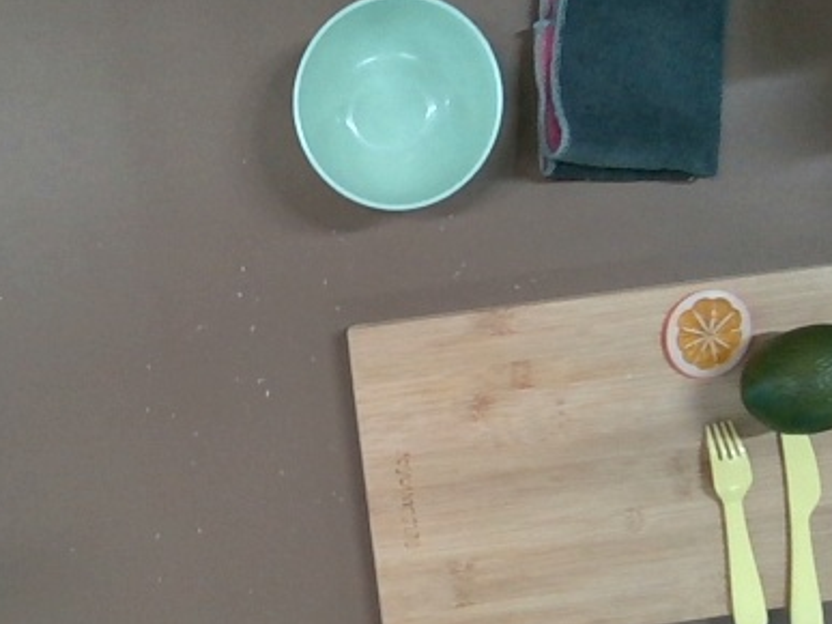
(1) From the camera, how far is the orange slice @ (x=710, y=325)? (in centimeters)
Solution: 54.0 centimeters
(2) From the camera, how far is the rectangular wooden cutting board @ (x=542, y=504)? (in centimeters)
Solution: 56.7 centimeters
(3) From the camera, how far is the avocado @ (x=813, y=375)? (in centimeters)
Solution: 49.7 centimeters
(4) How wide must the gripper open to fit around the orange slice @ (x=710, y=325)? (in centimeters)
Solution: 5.7 centimeters
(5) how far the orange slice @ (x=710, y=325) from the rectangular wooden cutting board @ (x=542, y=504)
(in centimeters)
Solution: 16.0 centimeters
